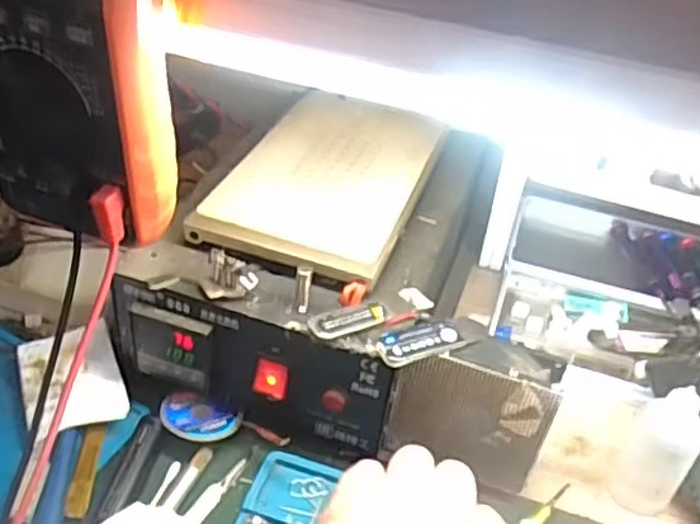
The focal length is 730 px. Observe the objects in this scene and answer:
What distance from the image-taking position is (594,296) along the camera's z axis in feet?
1.769

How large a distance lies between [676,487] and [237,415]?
24.4cm

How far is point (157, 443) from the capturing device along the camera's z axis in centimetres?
40.0

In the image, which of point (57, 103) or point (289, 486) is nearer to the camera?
point (57, 103)

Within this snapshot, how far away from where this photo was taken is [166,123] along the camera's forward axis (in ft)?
1.024

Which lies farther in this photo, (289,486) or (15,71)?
(289,486)

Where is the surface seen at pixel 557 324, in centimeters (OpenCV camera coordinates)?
(14.6, 4.4, 51.8)

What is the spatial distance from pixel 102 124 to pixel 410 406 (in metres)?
0.212

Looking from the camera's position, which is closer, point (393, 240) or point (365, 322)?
point (365, 322)

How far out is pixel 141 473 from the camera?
0.385 metres

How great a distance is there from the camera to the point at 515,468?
39.3 centimetres

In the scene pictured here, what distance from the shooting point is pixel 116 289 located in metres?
0.398

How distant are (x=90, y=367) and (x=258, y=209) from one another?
13.3 centimetres

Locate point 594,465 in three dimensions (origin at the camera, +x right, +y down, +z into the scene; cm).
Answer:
(14.3, 11.9, 43.1)

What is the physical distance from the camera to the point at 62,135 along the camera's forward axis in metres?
0.299

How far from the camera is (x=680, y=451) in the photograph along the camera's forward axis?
0.384 metres

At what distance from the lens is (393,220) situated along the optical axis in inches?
16.95

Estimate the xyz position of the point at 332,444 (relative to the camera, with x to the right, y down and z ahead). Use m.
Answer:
(-0.010, 0.103, 0.415)

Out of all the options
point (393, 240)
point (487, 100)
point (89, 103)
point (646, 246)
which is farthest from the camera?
point (646, 246)

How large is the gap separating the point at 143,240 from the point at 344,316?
0.108 metres

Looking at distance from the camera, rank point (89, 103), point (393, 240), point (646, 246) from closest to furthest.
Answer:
point (89, 103) < point (393, 240) < point (646, 246)

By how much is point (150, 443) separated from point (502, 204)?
31.6 centimetres

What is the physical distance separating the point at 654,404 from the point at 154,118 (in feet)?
0.947
